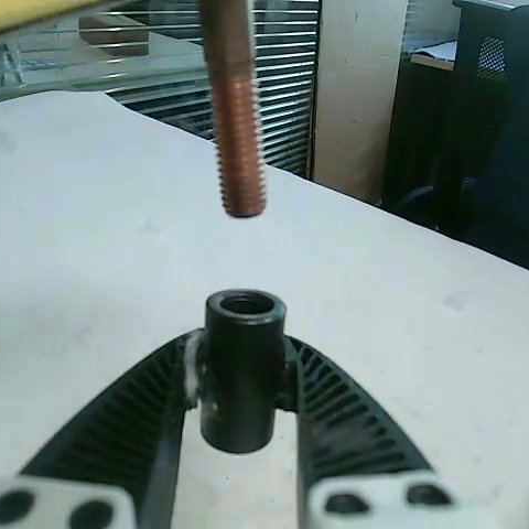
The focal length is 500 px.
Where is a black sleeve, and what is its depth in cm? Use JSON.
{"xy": [245, 368], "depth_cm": 12.2}
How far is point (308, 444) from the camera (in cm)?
9.2
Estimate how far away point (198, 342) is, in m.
0.132
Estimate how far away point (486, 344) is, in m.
0.347
